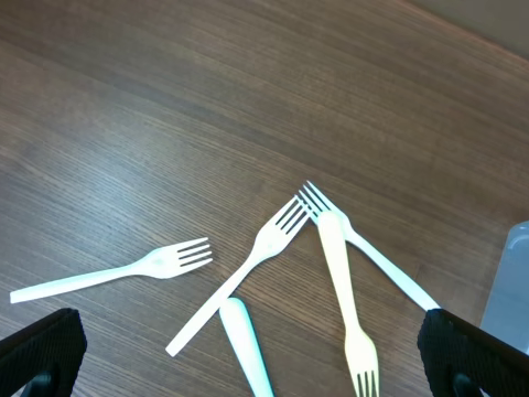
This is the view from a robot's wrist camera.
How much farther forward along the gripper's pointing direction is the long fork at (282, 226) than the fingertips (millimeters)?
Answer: 213
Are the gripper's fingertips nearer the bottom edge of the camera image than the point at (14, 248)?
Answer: yes
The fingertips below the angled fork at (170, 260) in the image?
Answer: yes
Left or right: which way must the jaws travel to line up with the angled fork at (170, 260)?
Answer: left
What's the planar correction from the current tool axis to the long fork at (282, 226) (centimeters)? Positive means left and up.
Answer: (-2.6, -9.5)
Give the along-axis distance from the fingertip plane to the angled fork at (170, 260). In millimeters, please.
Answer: 183
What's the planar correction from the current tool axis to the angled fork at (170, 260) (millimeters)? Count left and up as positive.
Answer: (73, -112)
